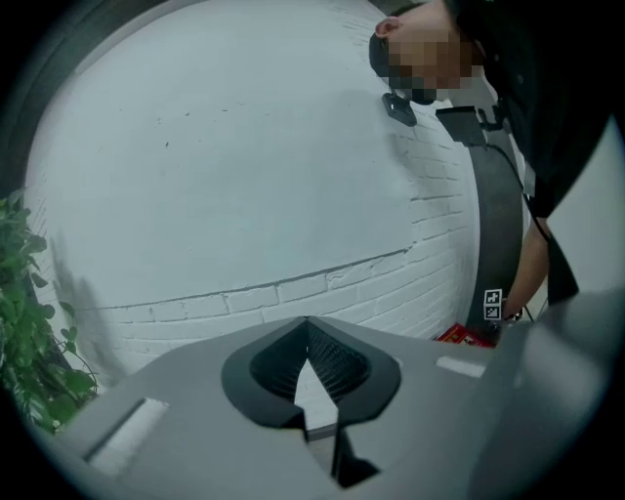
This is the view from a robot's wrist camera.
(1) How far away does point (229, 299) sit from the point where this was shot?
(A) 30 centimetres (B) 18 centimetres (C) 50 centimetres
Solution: A
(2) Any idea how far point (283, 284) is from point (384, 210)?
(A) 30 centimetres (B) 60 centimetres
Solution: A
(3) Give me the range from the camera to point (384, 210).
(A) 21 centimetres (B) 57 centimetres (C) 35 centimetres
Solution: C
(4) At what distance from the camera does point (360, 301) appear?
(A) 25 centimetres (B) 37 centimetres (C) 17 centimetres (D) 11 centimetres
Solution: B
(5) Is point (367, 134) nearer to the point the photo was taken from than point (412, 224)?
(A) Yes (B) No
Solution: A
